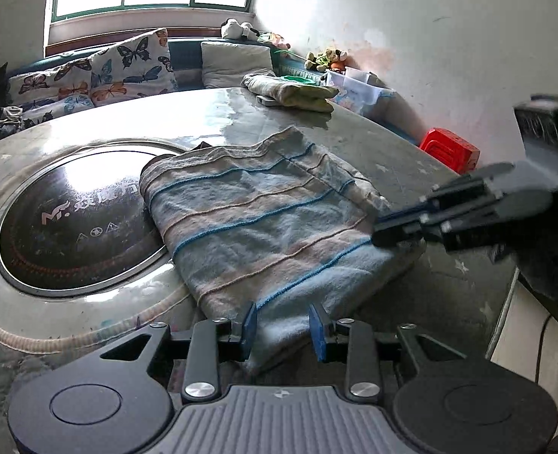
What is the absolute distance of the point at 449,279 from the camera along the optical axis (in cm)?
24.1

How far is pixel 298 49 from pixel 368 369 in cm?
265.1

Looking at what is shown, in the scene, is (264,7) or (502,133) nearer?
(502,133)

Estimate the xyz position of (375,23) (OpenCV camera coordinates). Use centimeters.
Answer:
(68.4, -148.6, 156.8)

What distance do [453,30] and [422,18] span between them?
0.23 m

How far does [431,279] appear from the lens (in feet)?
0.78

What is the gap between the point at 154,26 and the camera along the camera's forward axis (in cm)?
185.7

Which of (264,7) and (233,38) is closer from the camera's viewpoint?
(233,38)

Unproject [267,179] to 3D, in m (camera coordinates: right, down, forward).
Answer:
(-0.011, -0.045, 0.266)

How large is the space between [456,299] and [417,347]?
7.59 inches

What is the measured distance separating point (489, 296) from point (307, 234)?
0.21m

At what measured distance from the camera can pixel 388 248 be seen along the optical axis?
0.21 m

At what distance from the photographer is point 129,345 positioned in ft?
0.26

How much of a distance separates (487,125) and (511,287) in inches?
62.01

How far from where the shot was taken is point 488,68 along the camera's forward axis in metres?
1.14

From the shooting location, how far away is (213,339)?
0.09 metres

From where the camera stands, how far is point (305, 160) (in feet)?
0.97

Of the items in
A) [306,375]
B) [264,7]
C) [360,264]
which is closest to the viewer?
[306,375]

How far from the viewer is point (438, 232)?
0.548 ft

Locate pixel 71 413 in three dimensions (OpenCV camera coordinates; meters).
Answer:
(-0.047, 0.041, 0.040)

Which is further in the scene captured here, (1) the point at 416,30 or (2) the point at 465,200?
(1) the point at 416,30

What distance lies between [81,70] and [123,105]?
4.440 ft

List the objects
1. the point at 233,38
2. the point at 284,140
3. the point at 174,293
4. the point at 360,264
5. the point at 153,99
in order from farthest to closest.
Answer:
the point at 233,38, the point at 153,99, the point at 284,140, the point at 360,264, the point at 174,293
